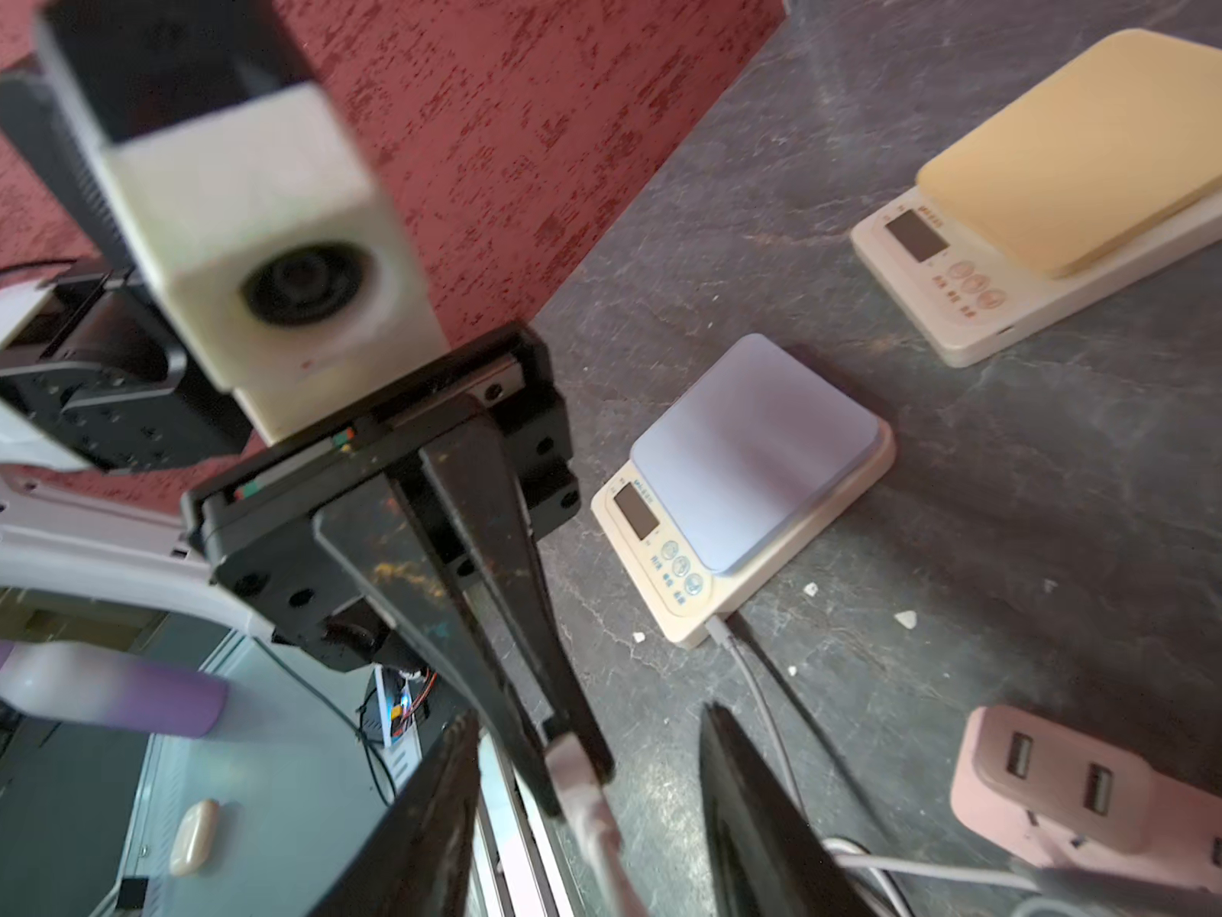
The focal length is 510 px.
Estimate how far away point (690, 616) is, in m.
0.31
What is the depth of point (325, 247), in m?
0.07
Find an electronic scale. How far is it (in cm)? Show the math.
Location: (765, 450)
Opposite edges: (629, 573), (833, 387)
Apparent span = √((833 − 629)² + (573 − 387)²) = 276 px
Real span ≈ 17.1 cm
Distance from the camera = focal length × real span ÷ apparent span = 510 × 17.1 ÷ 276 = 31.6 cm
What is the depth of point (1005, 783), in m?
0.17
